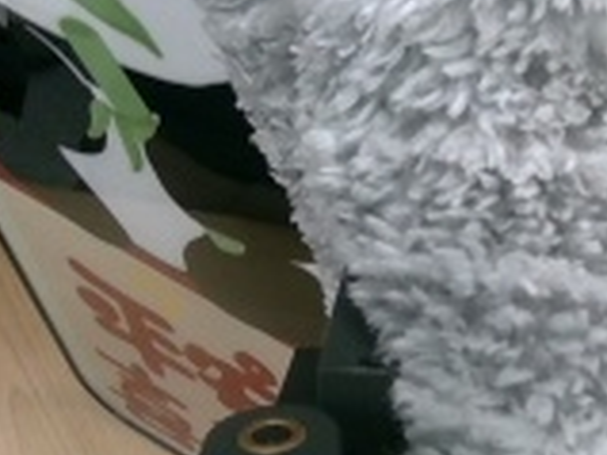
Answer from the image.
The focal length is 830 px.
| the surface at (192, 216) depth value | 19.7 centimeters |
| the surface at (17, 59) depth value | 19.3 centimeters |
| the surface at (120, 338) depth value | 29.2 centimeters |
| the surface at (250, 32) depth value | 8.5 centimeters |
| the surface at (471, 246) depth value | 7.1 centimeters |
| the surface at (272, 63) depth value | 8.5 centimeters |
